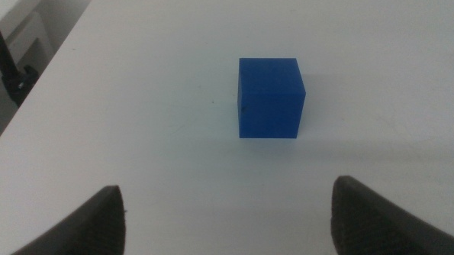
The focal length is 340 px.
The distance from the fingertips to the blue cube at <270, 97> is 15 cm.
